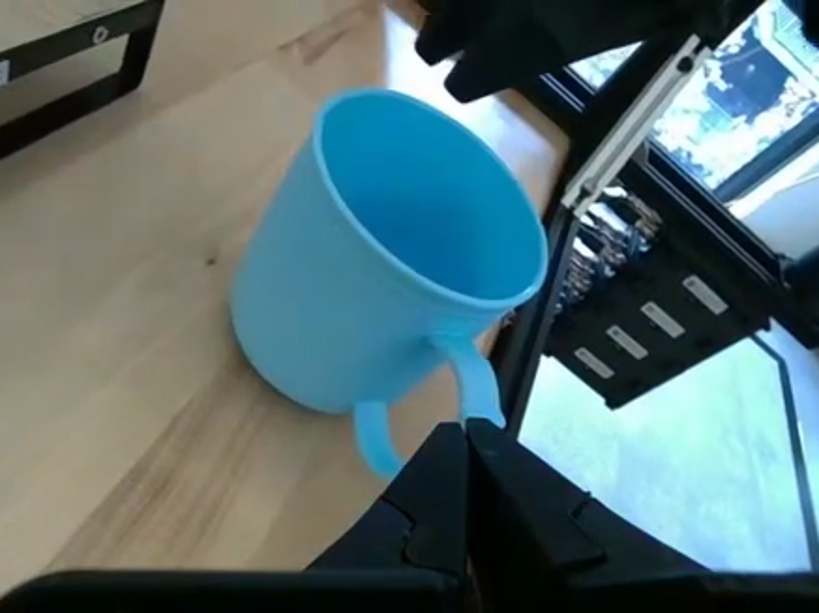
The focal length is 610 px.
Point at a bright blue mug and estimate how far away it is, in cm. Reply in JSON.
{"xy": [392, 259], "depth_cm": 15.9}
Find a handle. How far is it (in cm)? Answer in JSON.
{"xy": [454, 345], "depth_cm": 17.8}
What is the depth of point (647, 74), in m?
0.441
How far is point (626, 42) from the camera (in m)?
0.191
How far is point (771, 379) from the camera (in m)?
2.260
